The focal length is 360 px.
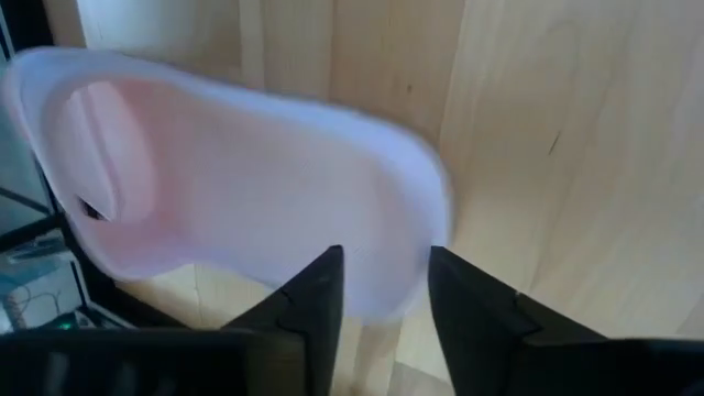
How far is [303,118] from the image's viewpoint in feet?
0.500

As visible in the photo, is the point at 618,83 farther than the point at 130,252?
No

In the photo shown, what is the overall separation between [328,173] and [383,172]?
0.085 feet

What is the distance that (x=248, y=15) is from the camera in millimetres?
150

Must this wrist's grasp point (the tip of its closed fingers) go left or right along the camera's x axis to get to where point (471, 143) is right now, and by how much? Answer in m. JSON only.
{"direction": "right", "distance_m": 0.032}

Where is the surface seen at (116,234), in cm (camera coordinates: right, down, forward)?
(-14.1, 1.9, 20.8)

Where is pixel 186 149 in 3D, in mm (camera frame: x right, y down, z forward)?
(-88, -28, 186)

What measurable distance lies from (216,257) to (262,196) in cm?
5.8

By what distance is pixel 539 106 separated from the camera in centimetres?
11.6

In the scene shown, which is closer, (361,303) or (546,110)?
(546,110)

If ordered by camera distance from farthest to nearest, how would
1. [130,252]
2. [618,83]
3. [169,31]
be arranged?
1. [130,252]
2. [169,31]
3. [618,83]

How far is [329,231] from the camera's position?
0.169 m

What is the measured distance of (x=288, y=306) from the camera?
6.7cm

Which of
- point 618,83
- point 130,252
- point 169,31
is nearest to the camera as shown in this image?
point 618,83

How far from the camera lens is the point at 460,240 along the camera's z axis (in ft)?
0.476

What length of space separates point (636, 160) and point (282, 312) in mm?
116

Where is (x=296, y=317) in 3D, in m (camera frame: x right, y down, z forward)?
(-0.010, 0.021, 0.063)

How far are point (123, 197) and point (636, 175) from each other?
0.806ft

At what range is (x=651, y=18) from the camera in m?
0.098

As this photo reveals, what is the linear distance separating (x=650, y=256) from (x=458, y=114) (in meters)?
0.080

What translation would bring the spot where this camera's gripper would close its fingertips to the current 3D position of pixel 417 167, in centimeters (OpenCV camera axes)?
(1.4, -3.2, 3.0)

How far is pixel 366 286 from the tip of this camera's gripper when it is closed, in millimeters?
64

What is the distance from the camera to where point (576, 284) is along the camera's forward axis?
131mm

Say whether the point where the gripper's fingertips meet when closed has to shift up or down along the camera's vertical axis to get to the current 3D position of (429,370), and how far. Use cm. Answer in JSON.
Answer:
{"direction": "down", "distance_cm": 6.5}

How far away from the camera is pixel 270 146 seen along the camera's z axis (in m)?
0.166

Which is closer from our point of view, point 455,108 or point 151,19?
point 455,108

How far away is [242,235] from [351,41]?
11.5cm
